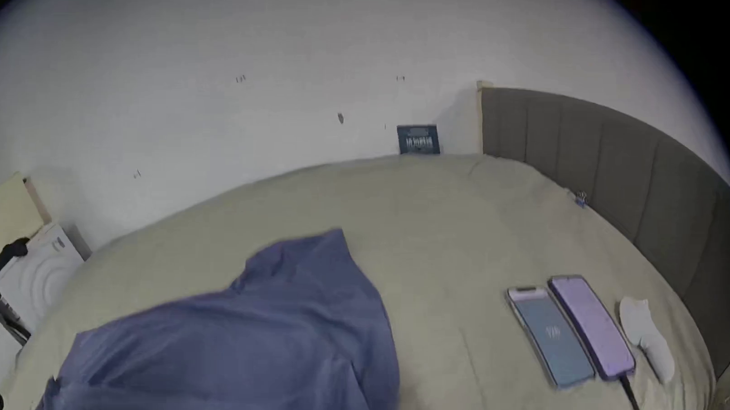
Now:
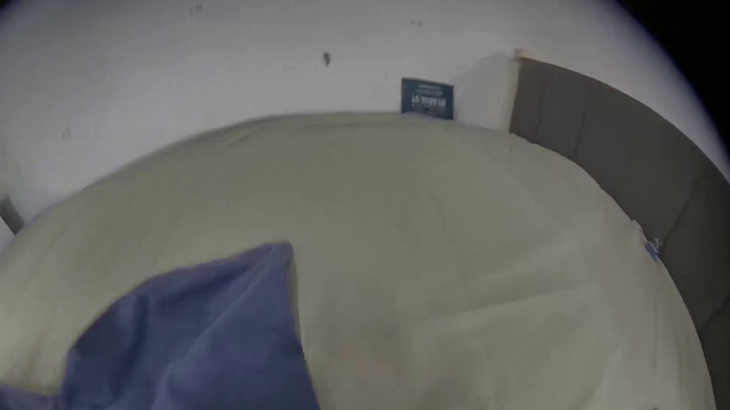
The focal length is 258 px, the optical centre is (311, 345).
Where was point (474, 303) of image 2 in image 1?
[409, 246]
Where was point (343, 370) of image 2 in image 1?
[363, 267]
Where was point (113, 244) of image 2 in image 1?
[248, 249]
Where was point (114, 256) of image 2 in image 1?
[252, 253]
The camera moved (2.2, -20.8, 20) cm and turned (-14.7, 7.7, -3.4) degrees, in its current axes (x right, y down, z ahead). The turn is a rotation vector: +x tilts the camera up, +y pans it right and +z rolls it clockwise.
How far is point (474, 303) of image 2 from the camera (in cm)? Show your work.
In image 1: (409, 246)
Lens distortion: too large to triangulate
Depth ≈ 12.7 cm
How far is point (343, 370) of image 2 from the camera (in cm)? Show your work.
In image 1: (363, 267)
Lens distortion: small
Corrected for the turn = (363, 267) rotated by (14.7, -7.7, 3.4) degrees = (339, 192)
Parallax in y = 192 - 370 = -178 px
Pixels from centre = 192 - 345 = -153 px
Depth = (focal length · move down - pixels from centre · move ahead) / parallax = (258 · (-20.8) - (-153) · 20) / (-178) = (-5366.4 - (-3060)) / (-178) = -2306.4 / (-178) = 13.0 cm
